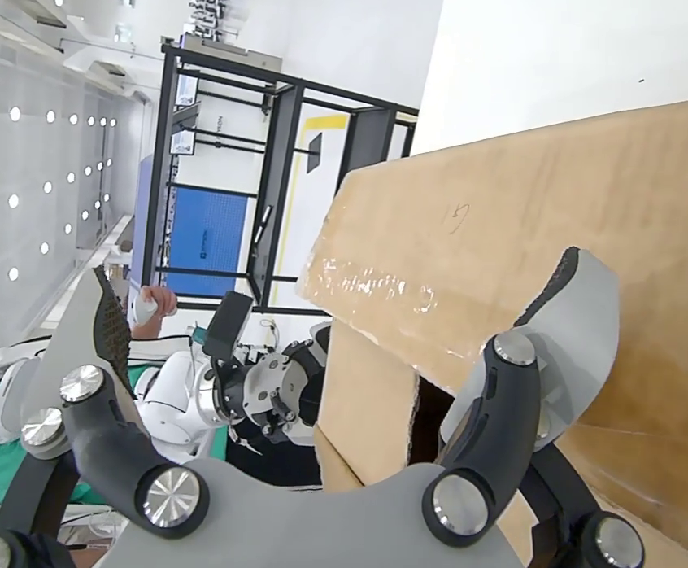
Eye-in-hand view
For my depth test, please say which of the spot at <366, 110> and the spot at <63, 45> is the farther object.
a. the spot at <63, 45>
b. the spot at <366, 110>
a.
Is the spot at <512, 460> nearer to the point the photo was taken from than the spot at <657, 26>?
a. Yes
b. No
a.
Based on this photo, what's the distance between the spot at <366, 110> and the spot at <71, 195>?
a. 2.69 meters
b. 5.42 meters
b.
What's the camera's distance to the spot at <468, 412>?
a. 0.17 meters
b. 0.08 meters
b.
distance from camera to the spot at <71, 195>?
a. 21.59 meters
b. 10.61 meters
c. 5.22 meters
c.
The spot at <468, 412> to the spot at <63, 45>, how far?
a. 51.79 meters
b. 25.84 meters
c. 6.43 meters
d. 12.89 meters
c.
Find the real distance, not the image one, between the spot at <512, 460> and the spot at <657, 26>.
a. 0.16 meters
b. 0.07 meters
c. 0.03 meters
d. 0.34 meters
d.
how far away is the spot at <11, 161> from the camera in this shot
a. 6.38 meters
b. 4.35 meters
b.
